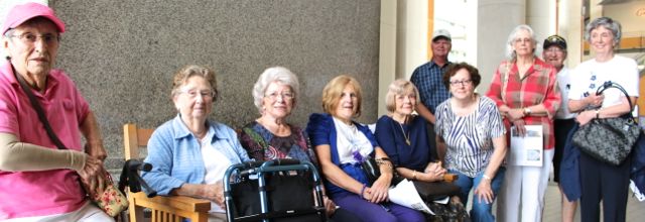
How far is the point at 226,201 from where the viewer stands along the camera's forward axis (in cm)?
301

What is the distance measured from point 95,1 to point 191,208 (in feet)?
4.78

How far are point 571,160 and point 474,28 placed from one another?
7.08 metres

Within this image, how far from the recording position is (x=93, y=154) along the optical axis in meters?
2.99

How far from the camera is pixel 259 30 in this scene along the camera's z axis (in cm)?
458

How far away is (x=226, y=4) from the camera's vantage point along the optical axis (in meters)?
4.33

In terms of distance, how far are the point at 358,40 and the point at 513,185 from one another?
1.86 m

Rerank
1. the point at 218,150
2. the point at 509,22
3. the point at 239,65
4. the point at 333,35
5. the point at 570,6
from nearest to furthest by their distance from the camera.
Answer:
the point at 218,150, the point at 239,65, the point at 333,35, the point at 509,22, the point at 570,6

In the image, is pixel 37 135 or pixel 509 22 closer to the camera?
pixel 37 135

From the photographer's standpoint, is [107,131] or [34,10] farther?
[107,131]

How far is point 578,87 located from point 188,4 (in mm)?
3002

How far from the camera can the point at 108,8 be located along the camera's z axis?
3.62 metres

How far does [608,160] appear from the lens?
439 centimetres

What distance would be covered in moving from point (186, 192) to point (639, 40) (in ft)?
37.5

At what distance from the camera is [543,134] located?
479cm

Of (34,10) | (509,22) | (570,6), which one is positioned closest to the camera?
(34,10)

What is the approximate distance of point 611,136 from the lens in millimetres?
4410

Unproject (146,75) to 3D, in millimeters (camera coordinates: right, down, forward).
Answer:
(-1128, -229, 3893)

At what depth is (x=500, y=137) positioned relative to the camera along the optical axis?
4512mm

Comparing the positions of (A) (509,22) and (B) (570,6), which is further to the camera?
(B) (570,6)

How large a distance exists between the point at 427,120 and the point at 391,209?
152 cm

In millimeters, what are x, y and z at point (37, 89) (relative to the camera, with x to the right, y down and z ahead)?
(-1265, -96, 2697)

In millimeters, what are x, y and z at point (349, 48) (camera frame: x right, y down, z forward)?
(239, -556, 5441)
